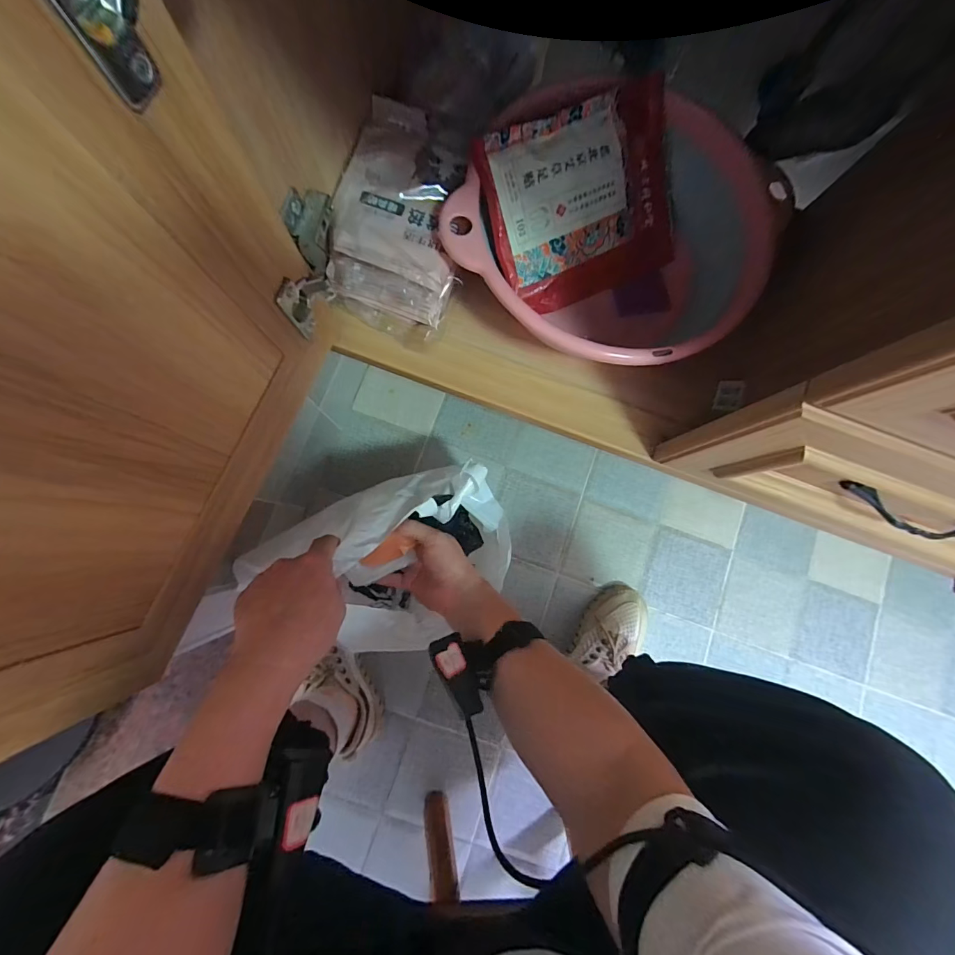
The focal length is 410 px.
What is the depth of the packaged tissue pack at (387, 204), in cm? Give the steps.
Endpoints: (405, 104), (385, 332)
Real span ≈ 21.7 cm
Span in pixels = sqrt((405 - 385)^2 + (332 - 104)^2) = 229 px
Distance = focal length * real span / span in pixels = 410 * 21.7 / 229 = 38.9 cm
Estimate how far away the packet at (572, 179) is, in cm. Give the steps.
Endpoints: (487, 232), (666, 162)
Real span ≈ 18.2 cm
Span in pixels = sqrt((666 - 487)^2 + (232 - 162)^2) = 192 px
Distance = focal length * real span / span in pixels = 410 * 18.2 / 192 = 38.9 cm
